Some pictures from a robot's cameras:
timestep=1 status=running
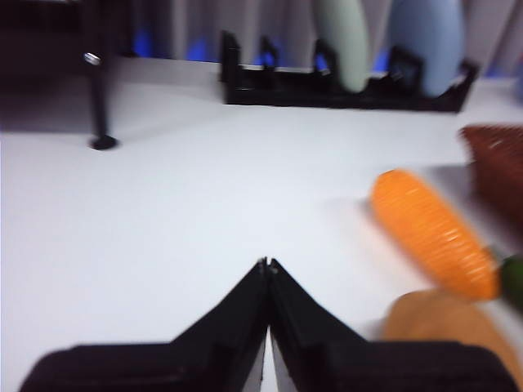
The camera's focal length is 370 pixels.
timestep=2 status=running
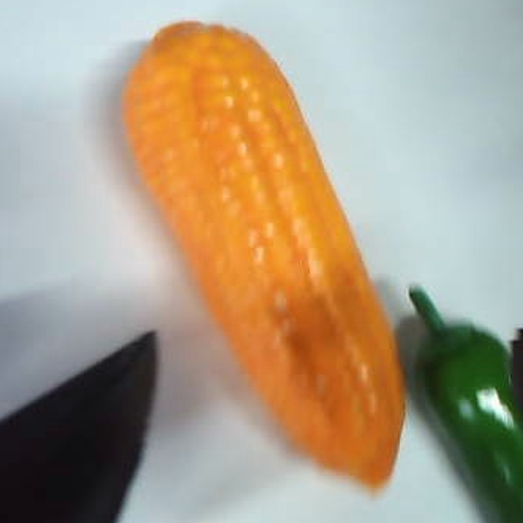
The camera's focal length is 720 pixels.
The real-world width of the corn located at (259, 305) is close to 46 mm.
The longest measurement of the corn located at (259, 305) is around 142 mm.
